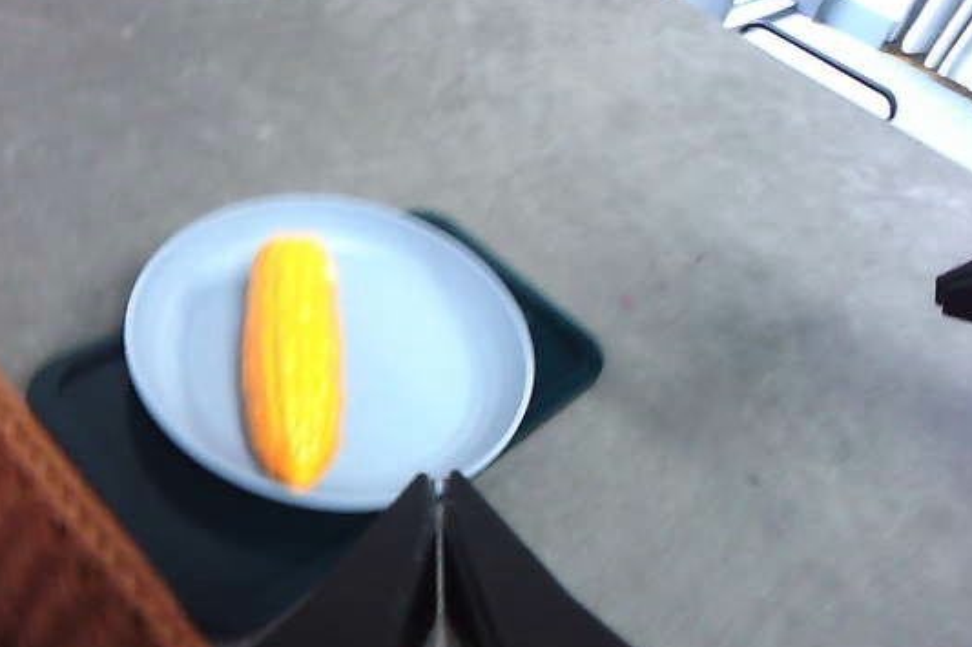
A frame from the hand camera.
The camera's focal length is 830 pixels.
Operator: Quick check: width of the orange-yellow corn?
Robot: I'd put it at 1.9 inches.
Operator: Out of the orange-yellow corn and the light-blue plate, which is closer in?
Robot: Closer: the orange-yellow corn
Operator: Tell me how far into the scene the flat black tray sits, measured from the camera.
Robot: Roughly 14.6 inches from the viewpoint.
